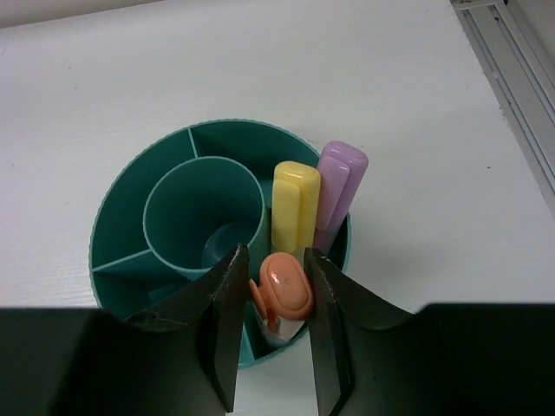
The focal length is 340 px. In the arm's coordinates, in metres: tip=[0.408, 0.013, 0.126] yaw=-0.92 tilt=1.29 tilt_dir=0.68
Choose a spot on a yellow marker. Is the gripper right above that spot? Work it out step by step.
Yellow marker: pixel (294, 208)
Spot straight below the gripper: (291, 301)
Offset right in the picture ≈ 0.010 m
Offset up in the picture ≈ 0.020 m
Picture right, in the arm's axes = (cos(yaw), sin(yaw)) = (cos(-0.92), sin(-0.92)) = (0.606, -0.796)
Picture up, in the arm's axes = (-sin(yaw), cos(yaw)) = (0.796, 0.606)
Move = offset right × picture right + offset up × picture up = 0.010 × (0.606, -0.796) + 0.020 × (0.796, 0.606) = (0.022, 0.004) m
Target = tip + move = (0.408, 0.013) + (0.022, 0.004) = (0.430, 0.017) m
Length of the move = √(0.022² + 0.004²) = 0.022 m
Lined up (within 0.02 m)? 0.022 ≥ 0.02, so no
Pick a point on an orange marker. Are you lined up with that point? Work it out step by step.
Orange marker: pixel (286, 288)
Spot straight below the gripper: (291, 301)
Offset right in the picture ≈ 0.008 m
Offset up in the picture ≈ -0.020 m (as if seen from straight overhead; perspective puts the point's pixel above the landing spot)
Picture right, in the arm's axes = (cos(yaw), sin(yaw)) = (cos(-0.92), sin(-0.92)) = (0.606, -0.796)
Picture up, in the arm's axes = (-sin(yaw), cos(yaw)) = (0.796, 0.606)
Move = offset right × picture right + offset up × picture up = 0.008 × (0.606, -0.796) + (-0.020) × (0.796, 0.606) = (-0.011, -0.018) m
Target = tip + move = (0.408, 0.013) + (-0.011, -0.018) = (0.397, -0.005) m
Length of the move = √((-0.011)² + (-0.018)²) = 0.021 m
Lined up (within 0.02 m)? 0.021 ≥ 0.02, so no
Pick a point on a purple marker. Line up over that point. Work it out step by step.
Purple marker: pixel (340, 177)
Spot straight below the gripper: (291, 301)
Offset right in the picture ≈ 0.031 m
Offset up in the picture ≈ 0.032 m
Picture right, in the arm's axes = (cos(yaw), sin(yaw)) = (cos(-0.92), sin(-0.92)) = (0.606, -0.796)
Picture up, in the arm's axes = (-sin(yaw), cos(yaw)) = (0.796, 0.606)
Move = offset right × picture right + offset up × picture up = 0.031 × (0.606, -0.796) + 0.032 × (0.796, 0.606) = (0.044, -0.005) m
Target = tip + move = (0.408, 0.013) + (0.044, -0.005) = (0.452, 0.008) m
Length of the move = √(0.044² + (-0.005)²) = 0.044 m
Lined up before moving (within 0.02 m)? 0.044 ≥ 0.02, so no
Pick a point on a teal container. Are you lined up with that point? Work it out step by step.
Teal container: pixel (130, 174)
Spot straight below the gripper: (291, 301)
Offset right in the picture ≈ -0.094 m
Offset up in the picture ≈ 0.064 m
Picture right, in the arm's axes = (cos(yaw), sin(yaw)) = (cos(-0.92), sin(-0.92)) = (0.606, -0.796)
Picture up, in the arm's axes = (-sin(yaw), cos(yaw)) = (0.796, 0.606)
Move = offset right × picture right + offset up × picture up = -0.094 × (0.606, -0.796) + 0.064 × (0.796, 0.606) = (-0.006, 0.114) m
Target = tip + move = (0.408, 0.013) + (-0.006, 0.114) = (0.402, 0.127) m
Length of the move = √((-0.006)² + 0.114²) = 0.114 m
Lined up (within 0.02 m)? 0.114 ≥ 0.02, so no
